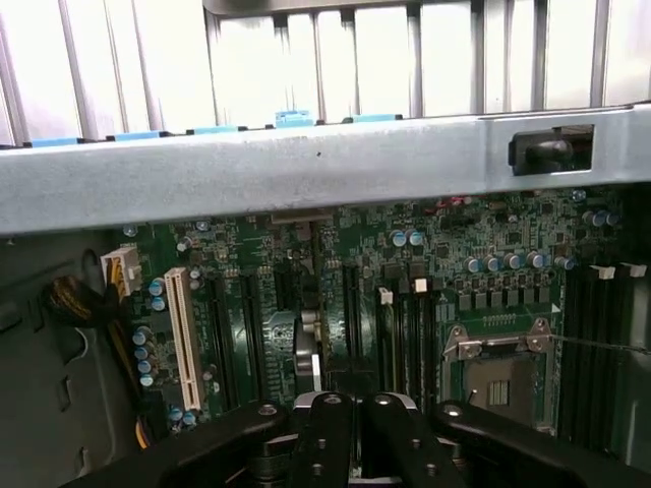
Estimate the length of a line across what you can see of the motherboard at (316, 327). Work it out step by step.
True size ≈ 27.2 cm
Opposite edges: (133, 340), (562, 311)
Size in the image = √((562 - 133)² + (340 - 311)²) = 430 px
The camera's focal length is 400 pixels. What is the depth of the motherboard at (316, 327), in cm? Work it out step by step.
Depth = focal length · true size / size in the image = 400 · 27.2 / 430 = 25.3 cm
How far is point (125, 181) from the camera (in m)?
0.082
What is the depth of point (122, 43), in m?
0.233
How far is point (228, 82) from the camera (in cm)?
24.1
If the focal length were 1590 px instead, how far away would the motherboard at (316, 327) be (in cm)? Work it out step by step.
Depth = focal length · true size / size in the image = 1590 · 27.2 / 430 = 100.6 cm
